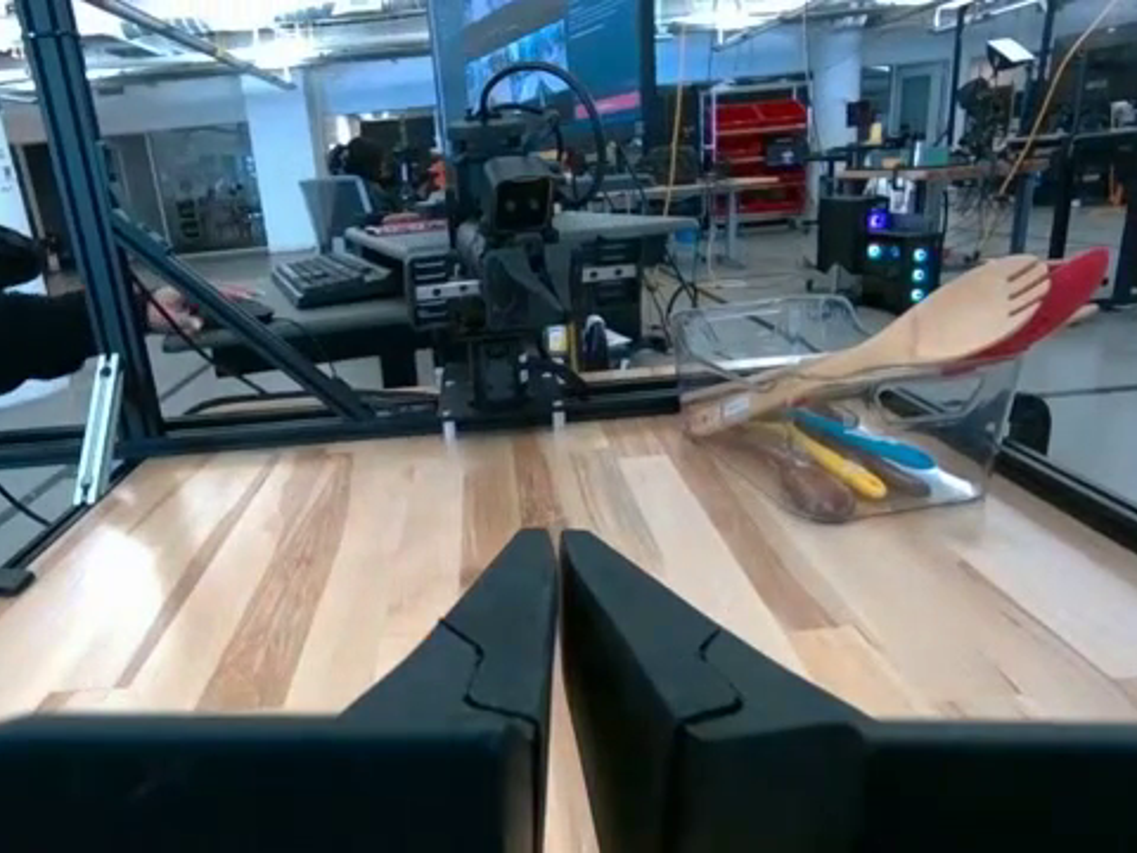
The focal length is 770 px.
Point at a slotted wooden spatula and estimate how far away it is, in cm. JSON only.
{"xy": [974, 311], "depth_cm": 47.6}
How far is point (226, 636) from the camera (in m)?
0.45
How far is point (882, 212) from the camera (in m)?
4.63
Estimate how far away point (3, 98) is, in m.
3.67
